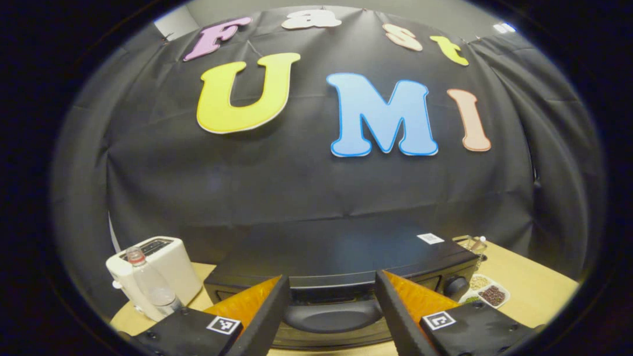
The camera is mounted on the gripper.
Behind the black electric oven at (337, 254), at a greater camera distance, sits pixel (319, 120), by 11.1 inches.
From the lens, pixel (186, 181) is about 18.6 inches away.
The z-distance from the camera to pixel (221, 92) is 19.2 inches.
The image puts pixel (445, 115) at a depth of 20.3 inches.
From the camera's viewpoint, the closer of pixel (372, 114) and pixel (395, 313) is pixel (395, 313).
